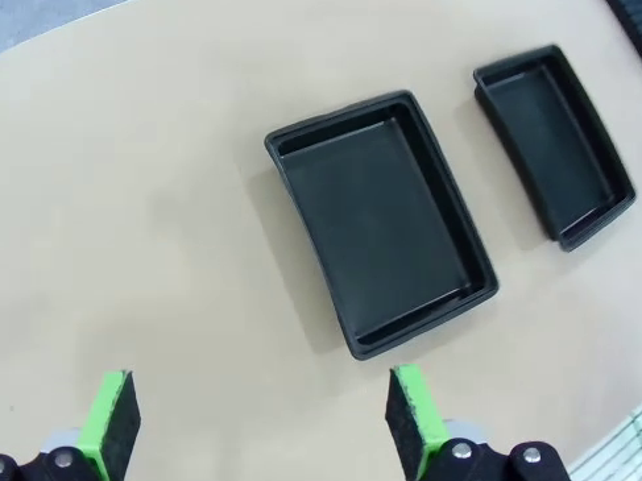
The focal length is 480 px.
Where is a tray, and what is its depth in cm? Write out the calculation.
Position in the image: (365, 174)
Opposite edges: (339, 110), (429, 329)
Span in pixels = √((429 - 339)² + (329 - 110)²) = 237 px
Physical span ≈ 19.0 cm
Depth = focal length · physical span / span in pixels = 480 · 19.0 / 237 = 38.5 cm
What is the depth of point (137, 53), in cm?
40.5
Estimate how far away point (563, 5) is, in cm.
46.0
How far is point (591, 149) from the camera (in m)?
0.421
